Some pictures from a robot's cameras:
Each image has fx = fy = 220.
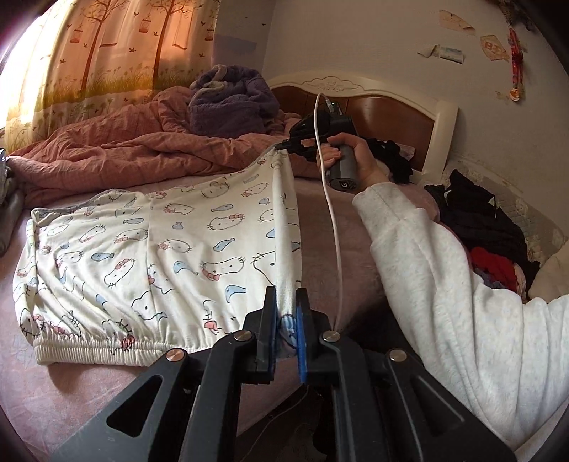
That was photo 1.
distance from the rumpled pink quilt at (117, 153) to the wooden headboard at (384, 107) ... 115.7 centimeters
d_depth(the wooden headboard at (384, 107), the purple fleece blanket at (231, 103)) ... 24.7 centimeters
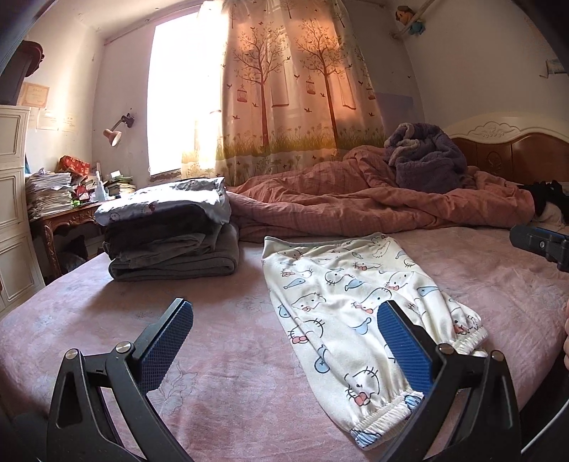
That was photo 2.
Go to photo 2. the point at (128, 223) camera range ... 34.6 centimeters
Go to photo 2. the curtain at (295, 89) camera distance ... 119.8 centimeters
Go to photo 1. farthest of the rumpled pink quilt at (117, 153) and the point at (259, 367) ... the rumpled pink quilt at (117, 153)
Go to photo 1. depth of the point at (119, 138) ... 57.9 centimeters
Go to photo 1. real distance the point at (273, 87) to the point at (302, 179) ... 117.7 centimeters
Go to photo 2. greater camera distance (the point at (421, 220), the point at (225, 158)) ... the point at (225, 158)
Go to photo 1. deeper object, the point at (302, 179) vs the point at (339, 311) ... the point at (302, 179)
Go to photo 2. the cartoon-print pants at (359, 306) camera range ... 22.5 centimeters
